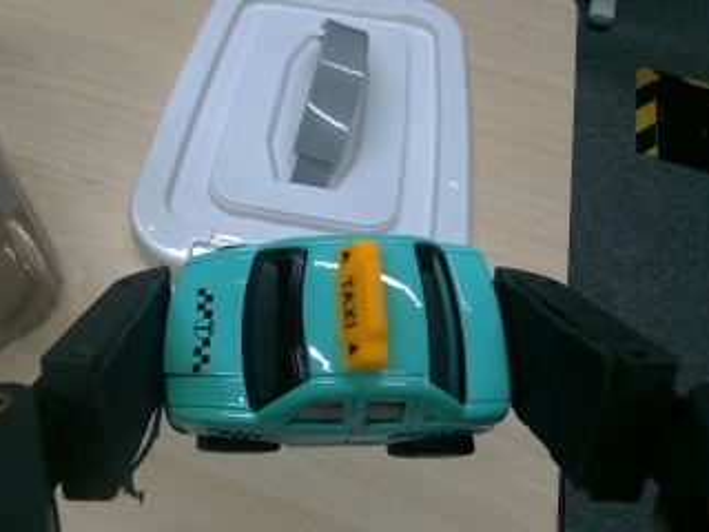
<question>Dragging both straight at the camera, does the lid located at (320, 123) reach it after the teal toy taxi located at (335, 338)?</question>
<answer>yes</answer>
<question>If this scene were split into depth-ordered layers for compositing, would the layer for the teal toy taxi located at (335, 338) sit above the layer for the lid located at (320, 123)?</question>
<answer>yes</answer>
